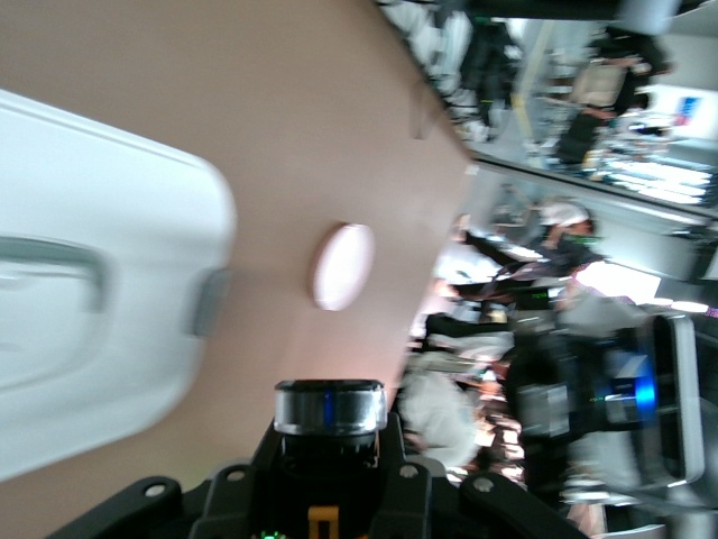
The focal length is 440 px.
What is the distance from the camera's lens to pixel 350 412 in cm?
13.8

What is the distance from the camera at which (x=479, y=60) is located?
1.080 m

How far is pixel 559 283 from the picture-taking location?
286 millimetres

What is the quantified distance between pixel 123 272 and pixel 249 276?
348 mm

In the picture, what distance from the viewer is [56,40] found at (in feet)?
1.159

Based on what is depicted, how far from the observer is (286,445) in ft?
0.461

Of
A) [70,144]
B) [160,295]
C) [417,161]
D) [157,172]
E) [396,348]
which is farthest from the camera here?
[396,348]

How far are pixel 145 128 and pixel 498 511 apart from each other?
1.550ft

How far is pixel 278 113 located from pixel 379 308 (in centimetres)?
68.8

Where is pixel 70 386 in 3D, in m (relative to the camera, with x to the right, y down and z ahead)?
(-0.209, 0.080, 0.307)

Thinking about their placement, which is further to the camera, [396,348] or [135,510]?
[396,348]

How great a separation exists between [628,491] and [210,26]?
0.541 meters

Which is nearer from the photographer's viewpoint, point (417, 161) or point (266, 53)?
point (266, 53)

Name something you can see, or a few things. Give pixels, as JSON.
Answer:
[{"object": "silver ring", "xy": [329, 407]}]

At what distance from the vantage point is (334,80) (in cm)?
67.7

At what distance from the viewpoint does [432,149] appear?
3.689 ft

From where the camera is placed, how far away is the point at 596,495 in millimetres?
221

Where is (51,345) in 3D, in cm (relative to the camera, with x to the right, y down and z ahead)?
(-20.6, 4.7, 28.5)
